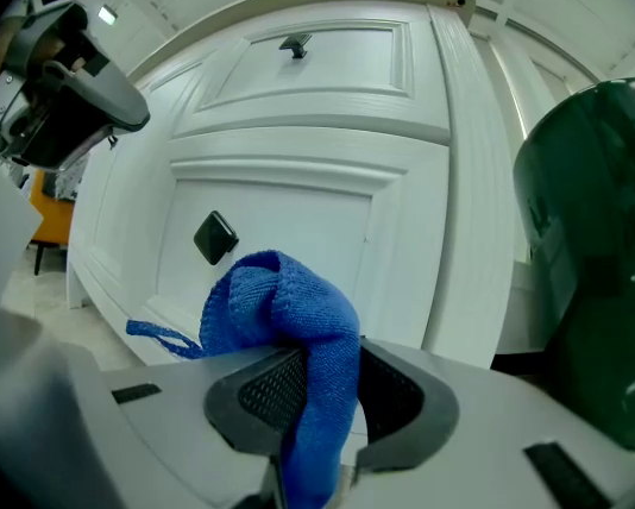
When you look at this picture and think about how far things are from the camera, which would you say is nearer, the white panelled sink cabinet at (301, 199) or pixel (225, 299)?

pixel (225, 299)

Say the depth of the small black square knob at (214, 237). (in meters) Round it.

approximately 0.12m

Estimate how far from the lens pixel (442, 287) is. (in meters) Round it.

approximately 0.09m

